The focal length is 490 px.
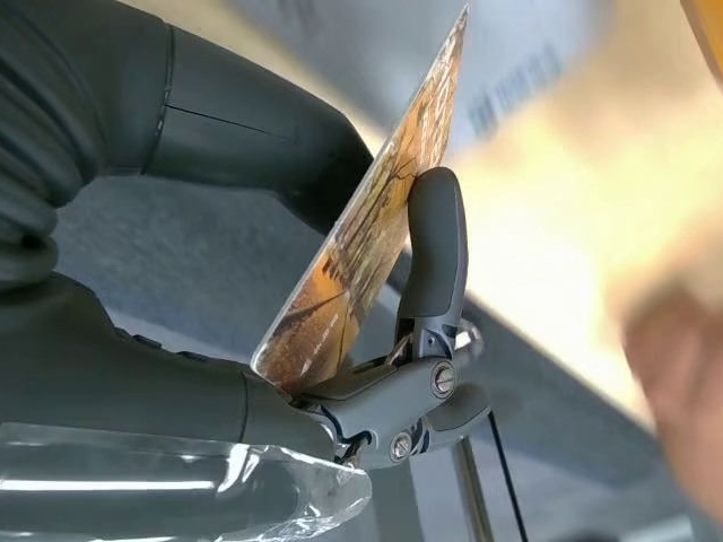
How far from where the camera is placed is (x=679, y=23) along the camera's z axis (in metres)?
0.176

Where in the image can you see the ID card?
(369, 226)

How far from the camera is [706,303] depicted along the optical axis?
12.34 inches

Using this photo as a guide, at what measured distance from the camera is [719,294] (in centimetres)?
31.0

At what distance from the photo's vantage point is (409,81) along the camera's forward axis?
0.170m
